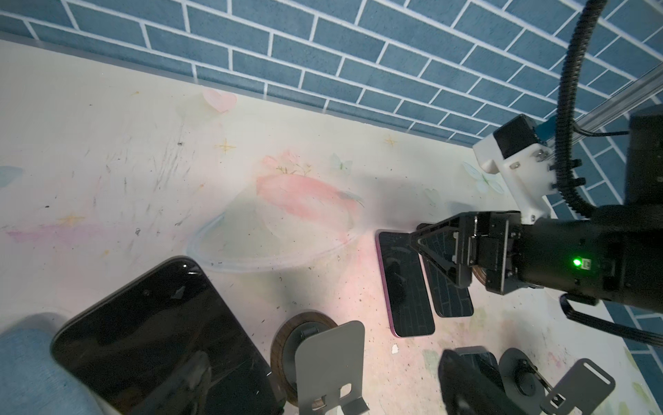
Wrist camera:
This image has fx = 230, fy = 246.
| the empty grey stand at 330,362 camera distance (metres) | 0.209 |
| the surface at 155,375 observed depth (metres) | 0.134 |
| the surface at 262,322 camera range (metres) | 0.279 |
| the surface at 440,343 depth value (metres) | 0.341 |
| farther from camera (the surface at 597,147 vs the surface at 199,305) | surface at 597,147 |
| the surface at 183,122 z-depth (metres) | 0.360 |
